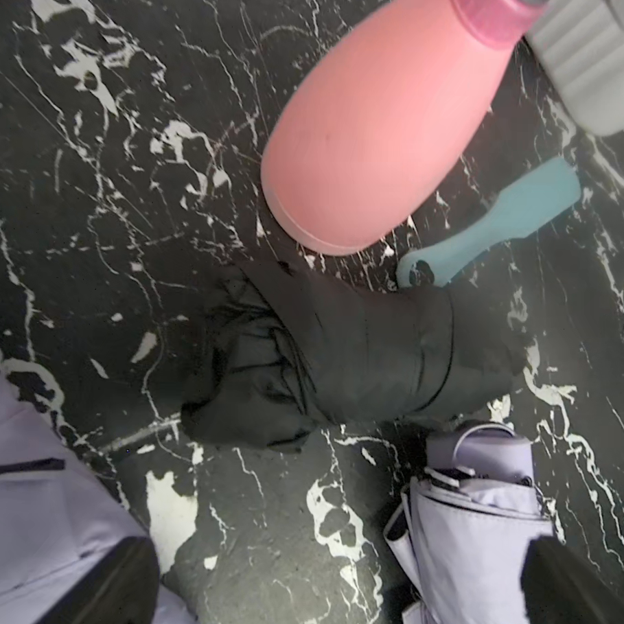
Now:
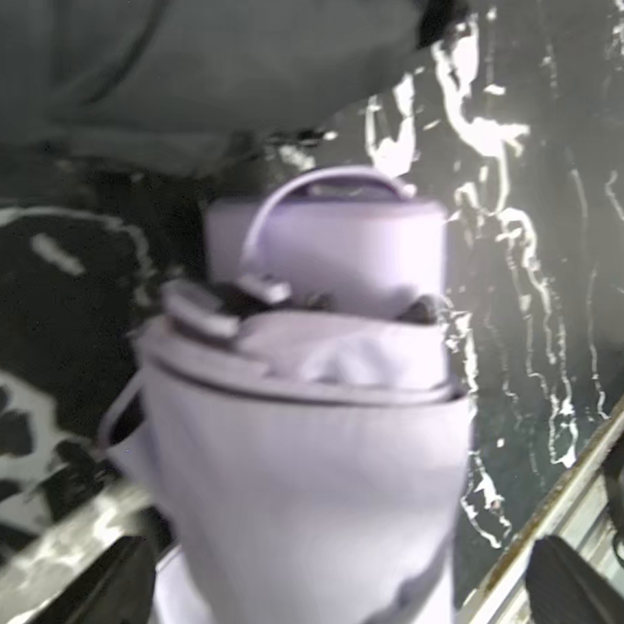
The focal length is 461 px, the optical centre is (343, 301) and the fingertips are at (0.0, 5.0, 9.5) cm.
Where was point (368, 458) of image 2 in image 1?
[510, 539]
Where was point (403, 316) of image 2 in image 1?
[519, 482]
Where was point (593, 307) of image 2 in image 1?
out of view
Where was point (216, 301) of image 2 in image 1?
[446, 474]
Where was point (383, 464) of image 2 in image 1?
[516, 543]
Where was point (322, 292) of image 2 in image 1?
[484, 473]
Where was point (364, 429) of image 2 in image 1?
[508, 526]
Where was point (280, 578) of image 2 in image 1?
[479, 592]
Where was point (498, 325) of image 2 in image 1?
[576, 510]
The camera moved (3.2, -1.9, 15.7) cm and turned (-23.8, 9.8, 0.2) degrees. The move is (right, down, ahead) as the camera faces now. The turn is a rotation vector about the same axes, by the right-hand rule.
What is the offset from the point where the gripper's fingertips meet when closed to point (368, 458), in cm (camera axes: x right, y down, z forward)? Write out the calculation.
Same point in image 1: (510, 539)
Lens distortion: small, but non-square pixels can throw off triangulation
Depth: about 7.8 cm
Right of the camera = (x - centre x) * depth / focal length = (368 - 343) * 7.8 / 461 = 0.4 cm
Down from the camera = (y - centre y) * depth / focal length = (458 - 301) * 7.8 / 461 = 2.7 cm
Offset = (right, down, depth) - fingertips = (0.4, 2.7, 7.8) - (0.0, 5.0, 9.5) = (0.4, -2.3, -1.7) cm
Between the fingers? no
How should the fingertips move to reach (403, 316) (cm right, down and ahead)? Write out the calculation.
Same point in image 1: (519, 482)
Lens distortion: small, but non-square pixels can throw off triangulation
Depth: about 8.3 cm
Right of the camera = (x - centre x) * depth / focal length = (403 - 343) * 8.3 / 461 = 1.1 cm
Down from the camera = (y - centre y) * depth / focal length = (316 - 301) * 8.3 / 461 = 0.3 cm
Offset = (right, down, depth) - fingertips = (1.1, 0.3, 8.3) - (0.0, 5.0, 9.5) = (1.1, -4.7, -1.2) cm
Between the fingers? no
